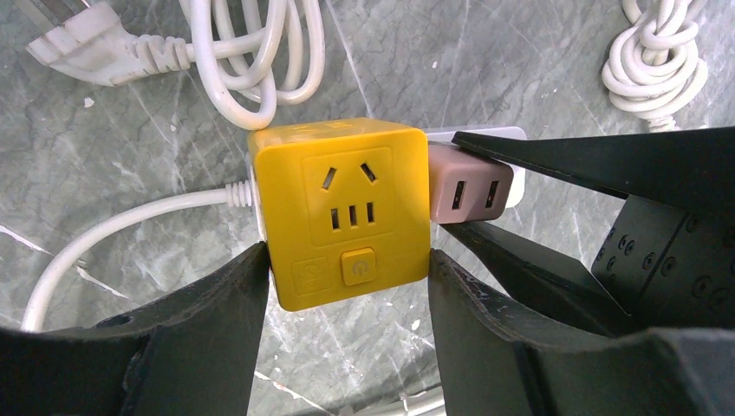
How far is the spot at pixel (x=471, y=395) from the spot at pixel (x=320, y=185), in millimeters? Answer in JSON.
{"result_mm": 73}
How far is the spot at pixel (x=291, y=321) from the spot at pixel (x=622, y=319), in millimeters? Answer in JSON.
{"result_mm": 173}
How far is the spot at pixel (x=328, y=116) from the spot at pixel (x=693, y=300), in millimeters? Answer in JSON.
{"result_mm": 172}
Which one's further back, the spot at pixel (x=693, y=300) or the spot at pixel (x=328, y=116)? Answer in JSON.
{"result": "spot at pixel (x=328, y=116)"}
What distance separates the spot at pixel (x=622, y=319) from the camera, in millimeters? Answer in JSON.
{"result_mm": 116}
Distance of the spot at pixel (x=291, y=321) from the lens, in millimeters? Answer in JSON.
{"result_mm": 229}
